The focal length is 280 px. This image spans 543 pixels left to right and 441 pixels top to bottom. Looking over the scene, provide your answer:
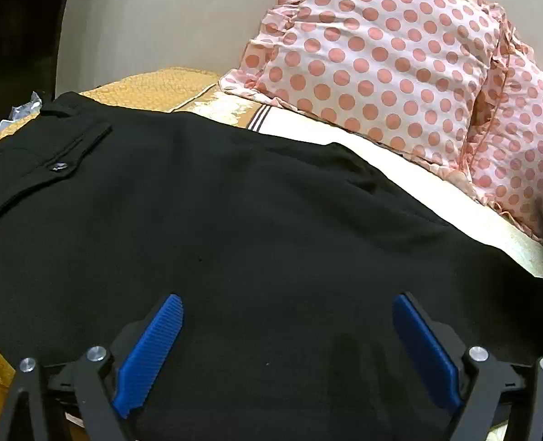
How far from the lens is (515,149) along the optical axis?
0.413m

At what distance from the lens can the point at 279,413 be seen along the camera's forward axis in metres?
0.095

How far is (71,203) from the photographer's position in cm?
12.3

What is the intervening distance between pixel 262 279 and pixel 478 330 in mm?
167

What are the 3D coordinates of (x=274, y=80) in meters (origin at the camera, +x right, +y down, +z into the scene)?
(0.003, -0.245, 0.447)

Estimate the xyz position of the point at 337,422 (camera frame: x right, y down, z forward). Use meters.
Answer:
(0.027, 0.088, 0.096)

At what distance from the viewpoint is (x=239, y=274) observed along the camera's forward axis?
0.141 meters

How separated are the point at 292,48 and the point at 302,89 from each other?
0.252 ft

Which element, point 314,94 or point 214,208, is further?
point 314,94

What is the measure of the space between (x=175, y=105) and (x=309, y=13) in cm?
29.4

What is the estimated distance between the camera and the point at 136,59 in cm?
56.2

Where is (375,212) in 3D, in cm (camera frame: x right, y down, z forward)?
(8.1, -0.6, 21.0)

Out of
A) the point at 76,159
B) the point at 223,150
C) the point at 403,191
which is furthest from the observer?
the point at 403,191

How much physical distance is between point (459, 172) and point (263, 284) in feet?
1.577

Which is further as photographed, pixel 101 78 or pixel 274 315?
pixel 101 78

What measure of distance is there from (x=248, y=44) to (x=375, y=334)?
0.524m

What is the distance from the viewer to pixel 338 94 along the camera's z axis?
16.87 inches

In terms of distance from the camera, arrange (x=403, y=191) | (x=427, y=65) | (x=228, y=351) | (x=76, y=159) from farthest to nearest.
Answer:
(x=427, y=65) → (x=403, y=191) → (x=76, y=159) → (x=228, y=351)

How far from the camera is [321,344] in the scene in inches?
4.88

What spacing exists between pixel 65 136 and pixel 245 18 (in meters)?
0.511

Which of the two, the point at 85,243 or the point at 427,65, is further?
the point at 427,65

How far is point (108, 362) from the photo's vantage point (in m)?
0.063

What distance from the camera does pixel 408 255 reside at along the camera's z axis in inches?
7.60
